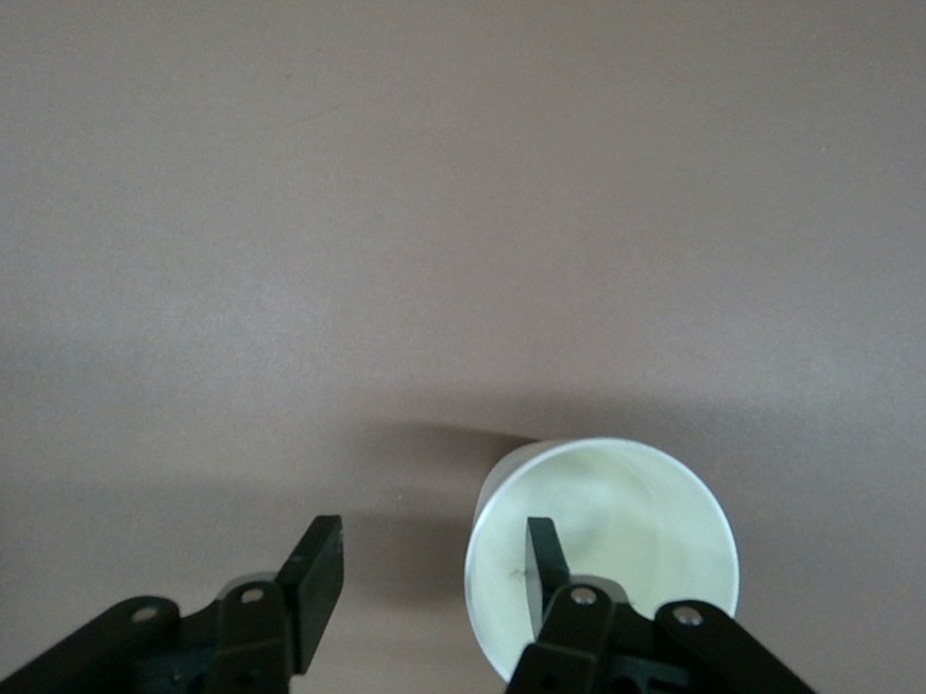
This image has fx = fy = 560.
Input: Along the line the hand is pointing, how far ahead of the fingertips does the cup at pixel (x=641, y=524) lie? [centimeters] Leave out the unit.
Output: 3.7
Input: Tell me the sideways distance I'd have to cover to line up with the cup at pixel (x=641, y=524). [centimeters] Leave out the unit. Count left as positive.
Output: -7.3
